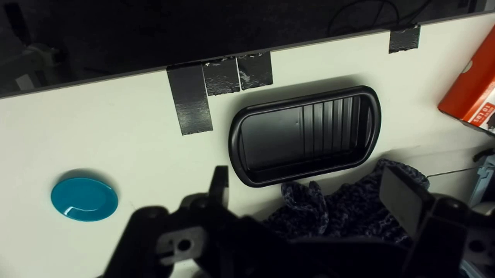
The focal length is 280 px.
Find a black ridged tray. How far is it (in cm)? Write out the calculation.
Position in the image: (270, 134)
Opposite edges: (229, 152), (380, 121)
Apparent size = sqrt((380 - 229)^2 + (152 - 121)^2) = 154 px
True size: about 25.9 cm
Depth = focal length * true size / apparent size = 280 * 25.9 / 154 = 47.1 cm
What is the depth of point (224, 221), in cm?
9.9
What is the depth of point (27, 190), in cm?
45.0
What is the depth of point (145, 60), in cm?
105.0
